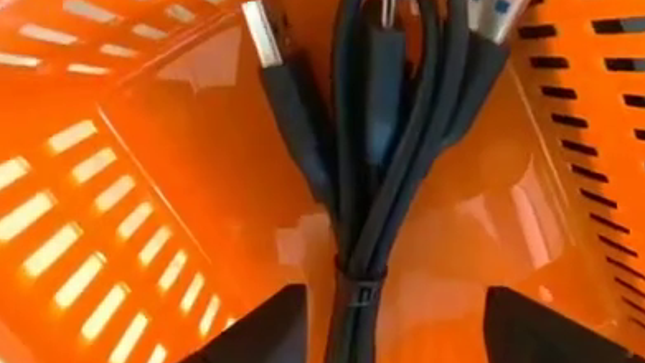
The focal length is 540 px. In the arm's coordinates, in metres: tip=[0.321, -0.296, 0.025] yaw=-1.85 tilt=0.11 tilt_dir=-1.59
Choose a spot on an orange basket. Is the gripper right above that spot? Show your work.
Orange basket: pixel (619, 170)
Where the gripper would land: (376, 241)
Offset right in the picture ≈ 0.050 m
Offset up in the picture ≈ 0.025 m
Picture right, in the arm's axes = (cos(yaw), sin(yaw)) = (cos(-1.85), sin(-1.85)) = (-0.276, -0.961)
Picture up, in the arm's axes = (-sin(yaw), cos(yaw)) = (0.961, -0.276)
Move = offset right · picture right + offset up · picture up = 0.050 · (-0.276, -0.961) + 0.025 · (0.961, -0.276) = (0.010, -0.055) m
New position = tip + move = (0.321, -0.296) + (0.010, -0.055) = (0.331, -0.351) m
Length of the move = √(0.010² + (-0.055)²) = 0.056 m
Lined up (within 0.02 m)? 0.056 ≥ 0.02, so no
